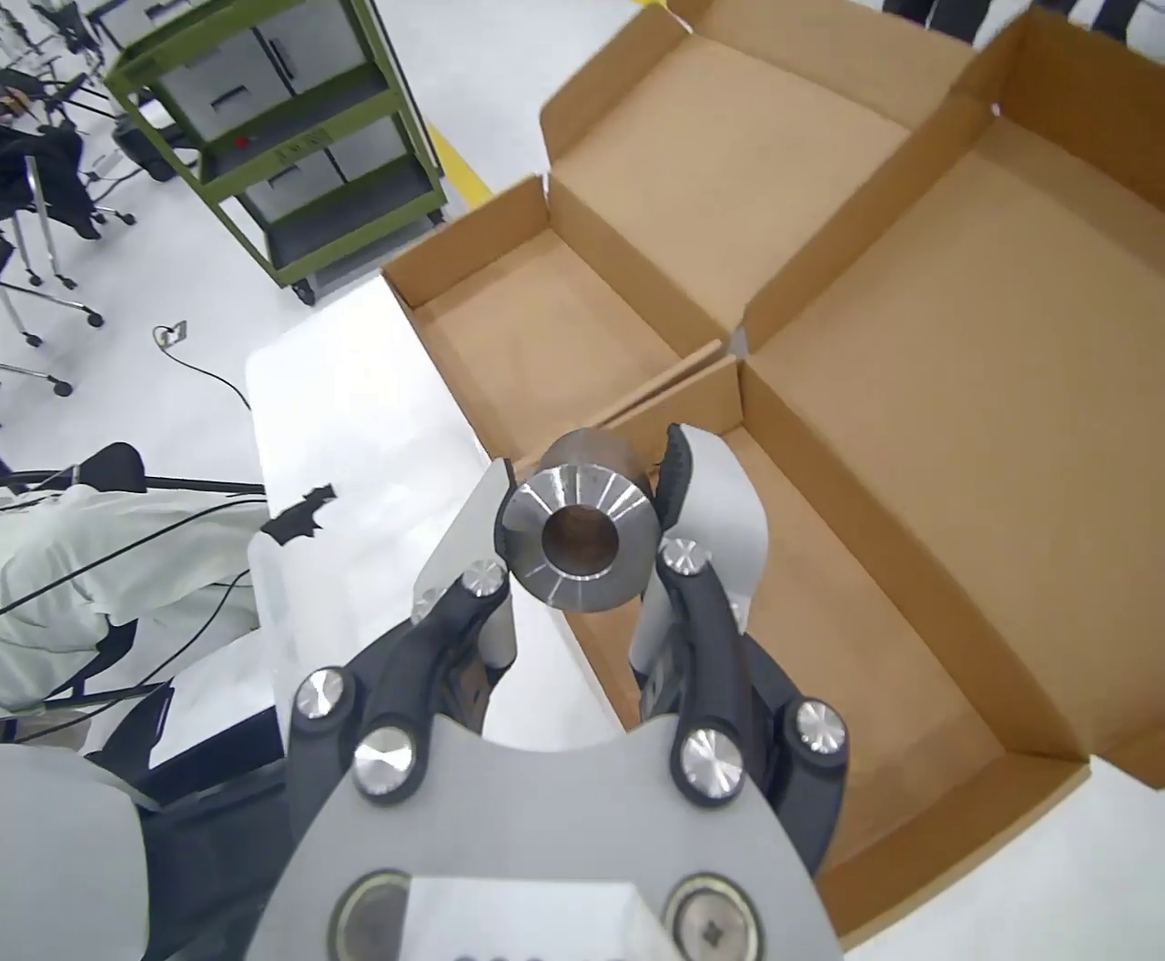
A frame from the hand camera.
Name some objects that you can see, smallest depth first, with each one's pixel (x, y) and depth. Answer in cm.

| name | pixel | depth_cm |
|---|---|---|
| cardboard box | [944, 771] | 25.1 |
| black tape piece | [296, 520] | 33.6 |
| cardboard box | [687, 168] | 39.5 |
| green tool cart | [302, 117] | 122.4 |

